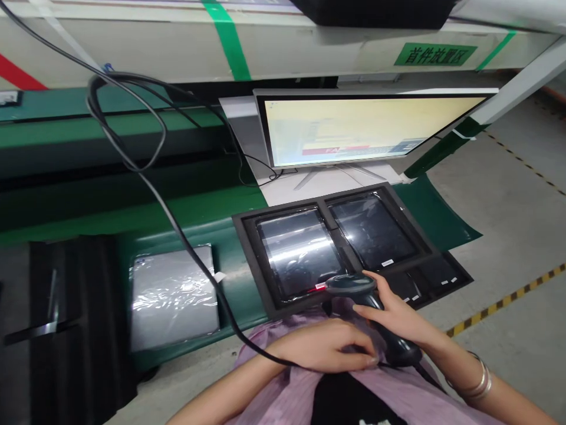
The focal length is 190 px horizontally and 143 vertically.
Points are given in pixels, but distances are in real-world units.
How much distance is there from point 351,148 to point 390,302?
43.7 cm

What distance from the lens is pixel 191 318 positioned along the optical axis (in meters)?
0.45

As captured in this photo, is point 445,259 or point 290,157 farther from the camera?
point 445,259

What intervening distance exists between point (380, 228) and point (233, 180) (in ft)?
1.50

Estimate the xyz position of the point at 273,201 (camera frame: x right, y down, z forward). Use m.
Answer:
(-0.026, -0.042, 0.574)

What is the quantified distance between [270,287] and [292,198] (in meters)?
0.32

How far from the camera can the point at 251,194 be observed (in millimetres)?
597

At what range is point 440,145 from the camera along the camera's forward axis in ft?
1.40

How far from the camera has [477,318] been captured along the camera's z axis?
1.04m

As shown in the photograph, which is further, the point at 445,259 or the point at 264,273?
the point at 445,259

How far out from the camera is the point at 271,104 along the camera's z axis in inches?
11.04

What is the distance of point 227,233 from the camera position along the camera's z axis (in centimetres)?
55.3

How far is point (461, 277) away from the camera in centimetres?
67.7

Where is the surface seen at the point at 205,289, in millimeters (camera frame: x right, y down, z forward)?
(-173, 233, 477)

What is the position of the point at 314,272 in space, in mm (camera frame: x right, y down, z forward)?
(71, 174, 410)

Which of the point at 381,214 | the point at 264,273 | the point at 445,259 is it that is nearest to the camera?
the point at 264,273

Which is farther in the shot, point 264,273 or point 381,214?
point 381,214

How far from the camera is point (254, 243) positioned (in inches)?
18.03

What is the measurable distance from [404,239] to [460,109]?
0.39m

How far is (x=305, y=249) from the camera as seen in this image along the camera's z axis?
40.72 inches

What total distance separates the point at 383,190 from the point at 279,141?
12.97 inches

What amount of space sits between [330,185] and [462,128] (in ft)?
1.23

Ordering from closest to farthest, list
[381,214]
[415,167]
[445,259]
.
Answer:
[381,214], [415,167], [445,259]
